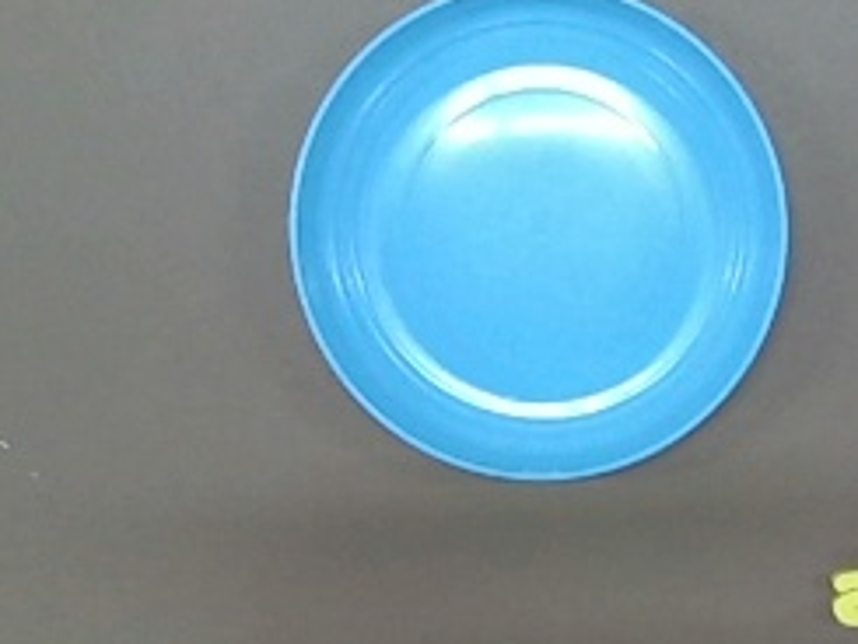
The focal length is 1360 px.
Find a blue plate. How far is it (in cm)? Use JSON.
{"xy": [537, 187], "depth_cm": 55.3}
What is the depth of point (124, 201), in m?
0.563
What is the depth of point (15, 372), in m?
0.576
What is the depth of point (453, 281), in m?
0.559
